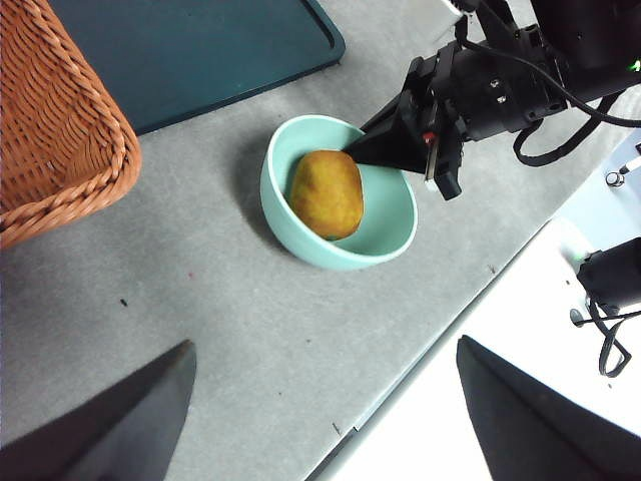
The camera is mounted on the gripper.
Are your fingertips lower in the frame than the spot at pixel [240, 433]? no
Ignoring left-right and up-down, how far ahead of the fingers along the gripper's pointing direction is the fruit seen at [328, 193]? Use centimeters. 20.4
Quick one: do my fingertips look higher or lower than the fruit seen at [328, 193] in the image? lower
